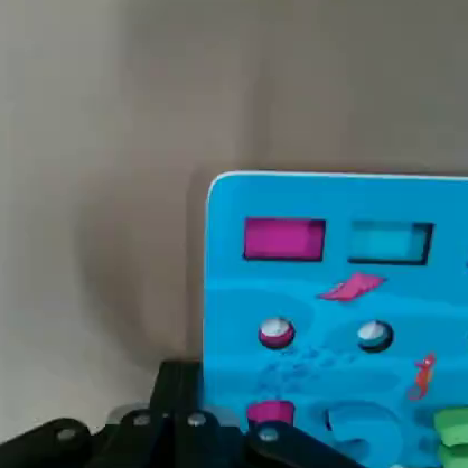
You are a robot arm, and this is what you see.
[INFO] camera-to-blue board @ <394, 323> distance: 14 cm
[INFO] the pink rectangular block @ <269, 237> depth estimate: 13 cm
